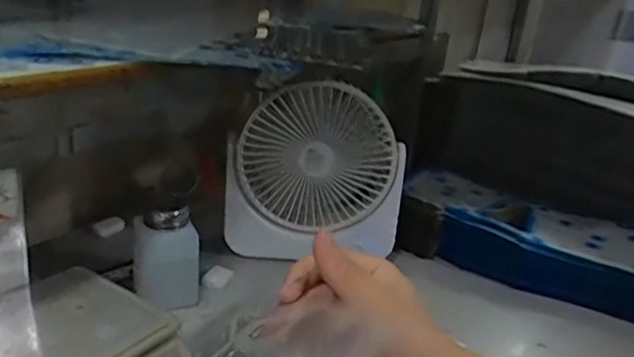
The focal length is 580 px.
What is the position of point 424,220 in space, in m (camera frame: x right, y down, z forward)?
(0.129, 0.050, 0.703)

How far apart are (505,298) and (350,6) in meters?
0.525

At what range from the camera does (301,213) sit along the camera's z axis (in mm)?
660

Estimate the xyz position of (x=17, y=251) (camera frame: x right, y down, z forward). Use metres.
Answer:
(-0.235, 0.057, 0.460)

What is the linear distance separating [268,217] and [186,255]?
12.5 cm

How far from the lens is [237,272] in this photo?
0.616 m

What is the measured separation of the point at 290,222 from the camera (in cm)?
65.5

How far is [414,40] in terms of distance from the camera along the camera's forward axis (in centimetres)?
71.1

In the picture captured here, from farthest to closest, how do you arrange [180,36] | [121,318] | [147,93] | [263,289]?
1. [180,36]
2. [263,289]
3. [121,318]
4. [147,93]

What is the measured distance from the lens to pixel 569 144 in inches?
30.72

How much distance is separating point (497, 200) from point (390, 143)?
7.68 inches

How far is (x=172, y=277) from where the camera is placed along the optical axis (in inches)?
21.52

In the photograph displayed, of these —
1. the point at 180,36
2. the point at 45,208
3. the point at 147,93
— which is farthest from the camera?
the point at 180,36

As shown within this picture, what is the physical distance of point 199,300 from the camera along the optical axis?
57.1 centimetres

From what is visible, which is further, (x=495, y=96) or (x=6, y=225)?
(x=495, y=96)

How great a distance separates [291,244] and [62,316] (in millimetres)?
271

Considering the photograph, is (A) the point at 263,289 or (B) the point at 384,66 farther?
(B) the point at 384,66

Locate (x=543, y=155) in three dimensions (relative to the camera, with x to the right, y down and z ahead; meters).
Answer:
(0.317, -0.032, 0.819)

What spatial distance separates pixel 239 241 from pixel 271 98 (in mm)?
170

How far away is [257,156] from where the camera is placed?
623mm

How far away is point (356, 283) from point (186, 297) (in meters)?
0.255

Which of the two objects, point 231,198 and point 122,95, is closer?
point 122,95

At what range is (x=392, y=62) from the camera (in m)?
0.807
